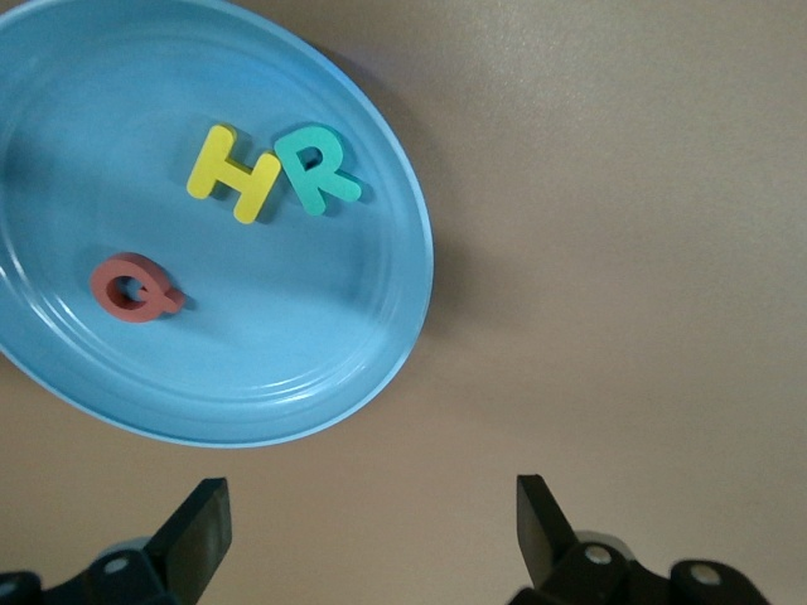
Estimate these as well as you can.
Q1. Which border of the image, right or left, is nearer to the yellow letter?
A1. Left

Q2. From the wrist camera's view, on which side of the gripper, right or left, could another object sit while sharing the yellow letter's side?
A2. Left

